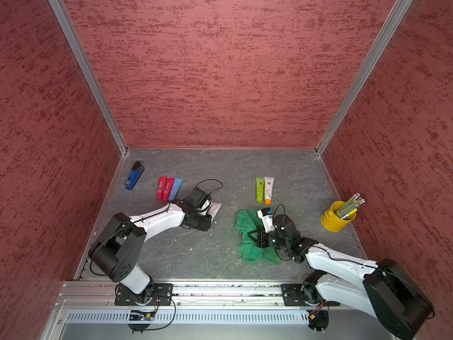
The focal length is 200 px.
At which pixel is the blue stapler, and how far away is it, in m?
(137, 170), 1.125 m
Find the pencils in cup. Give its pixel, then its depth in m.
(350, 207), 0.840 m
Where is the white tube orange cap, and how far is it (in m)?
(269, 181), 1.069 m
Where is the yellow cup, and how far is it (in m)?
(330, 221), 0.869 m
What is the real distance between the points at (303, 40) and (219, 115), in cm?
47.3
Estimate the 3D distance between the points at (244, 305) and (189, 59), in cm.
97.9
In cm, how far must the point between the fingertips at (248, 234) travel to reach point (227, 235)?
9.2
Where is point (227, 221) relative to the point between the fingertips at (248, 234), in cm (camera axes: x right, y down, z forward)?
-8.5, -3.8, 7.6
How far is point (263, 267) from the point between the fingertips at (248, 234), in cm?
13.5
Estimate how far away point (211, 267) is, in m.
0.82
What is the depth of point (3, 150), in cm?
54.8
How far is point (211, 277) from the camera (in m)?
0.79
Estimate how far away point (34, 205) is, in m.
0.65
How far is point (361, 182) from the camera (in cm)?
93.3
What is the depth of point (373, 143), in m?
0.86
